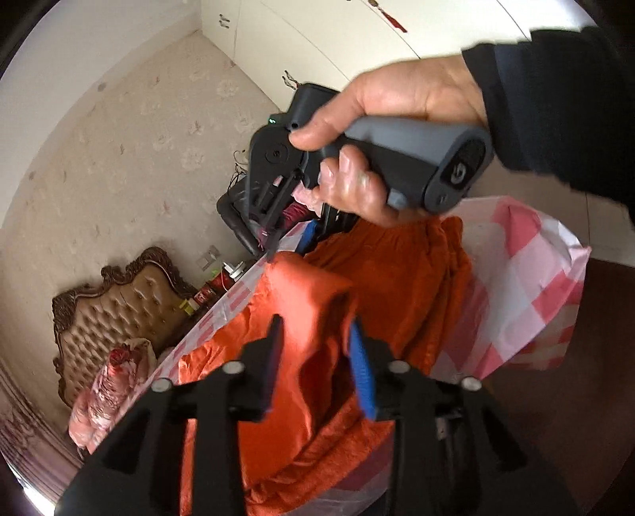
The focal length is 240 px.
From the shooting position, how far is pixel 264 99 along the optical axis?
1.508 meters

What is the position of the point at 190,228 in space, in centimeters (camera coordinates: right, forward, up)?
(-85.3, 149.4, 22.5)

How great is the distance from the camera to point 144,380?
3.388 feet

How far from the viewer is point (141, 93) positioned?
45.98 inches

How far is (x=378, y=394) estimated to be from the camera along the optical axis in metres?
0.071

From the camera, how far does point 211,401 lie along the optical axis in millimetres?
61

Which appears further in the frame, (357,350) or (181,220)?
(181,220)

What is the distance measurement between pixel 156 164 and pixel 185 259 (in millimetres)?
721

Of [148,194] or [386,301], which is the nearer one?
[386,301]

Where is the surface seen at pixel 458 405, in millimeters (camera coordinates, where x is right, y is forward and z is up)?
(47, 61, -48)

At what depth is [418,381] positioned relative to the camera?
7.1cm

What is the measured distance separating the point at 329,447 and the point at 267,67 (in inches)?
70.01

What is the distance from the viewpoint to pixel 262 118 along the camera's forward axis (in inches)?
60.34

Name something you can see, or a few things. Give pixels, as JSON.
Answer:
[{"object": "orange pants", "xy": [301, 317]}]

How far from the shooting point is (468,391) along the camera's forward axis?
0.063 m

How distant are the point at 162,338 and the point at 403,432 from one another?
1817 millimetres

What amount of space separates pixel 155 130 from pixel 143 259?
3.065ft
